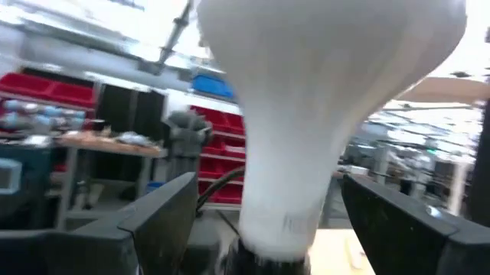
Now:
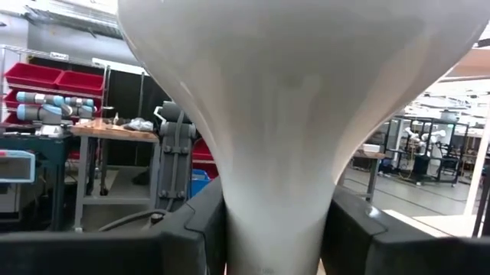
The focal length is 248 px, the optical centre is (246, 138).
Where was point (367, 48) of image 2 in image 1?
[368, 49]
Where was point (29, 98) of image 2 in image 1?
[18, 107]
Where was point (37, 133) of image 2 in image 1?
[24, 142]
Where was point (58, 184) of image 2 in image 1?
[40, 197]
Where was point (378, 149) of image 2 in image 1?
[366, 172]
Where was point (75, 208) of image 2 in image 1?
[58, 221]
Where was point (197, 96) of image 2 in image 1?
[251, 79]
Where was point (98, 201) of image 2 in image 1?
[82, 215]
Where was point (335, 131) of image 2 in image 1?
[345, 106]
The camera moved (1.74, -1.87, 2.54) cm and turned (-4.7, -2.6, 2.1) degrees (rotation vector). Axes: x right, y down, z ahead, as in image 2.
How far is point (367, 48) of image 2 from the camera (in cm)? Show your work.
In image 1: (368, 49)
Lens distortion: small
Without the rotation = (368, 49) rotated by (4.7, 2.6, -2.1) degrees = (383, 18)
Parallax in y = 18 − 48 = -30 px
Pixels from centre = 18 − 138 = -120 px
Depth = (focal length × move down − pixels from centre × move ahead) / parallax = (248 × (-1.87) − (-120) × 2.54) / (-30) = (-463.76 − (-304.8)) / (-30) = -158.96 / (-30) = 5.3 cm
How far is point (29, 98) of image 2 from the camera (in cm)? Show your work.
In image 1: (18, 107)
Lens distortion: small
Without the rotation = (18, 107) rotated by (4.7, 2.6, -2.1) degrees = (34, 96)
Parallax in x = 34 − 29 = 5 px, too small to triangulate
Estimated depth ≈ 171.0 cm
